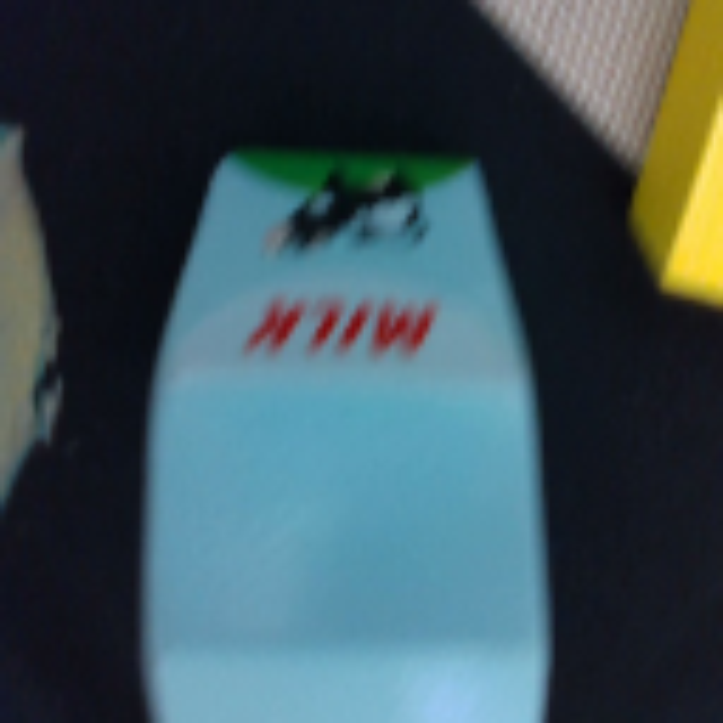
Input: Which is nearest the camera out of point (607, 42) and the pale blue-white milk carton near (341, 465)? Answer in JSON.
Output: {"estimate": "pale blue-white milk carton near (341, 465)"}
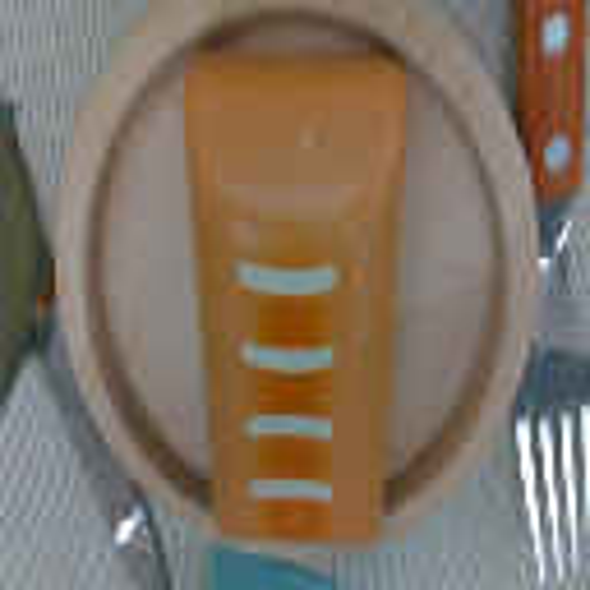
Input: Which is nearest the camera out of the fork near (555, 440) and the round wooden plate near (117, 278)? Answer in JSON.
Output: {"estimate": "round wooden plate"}
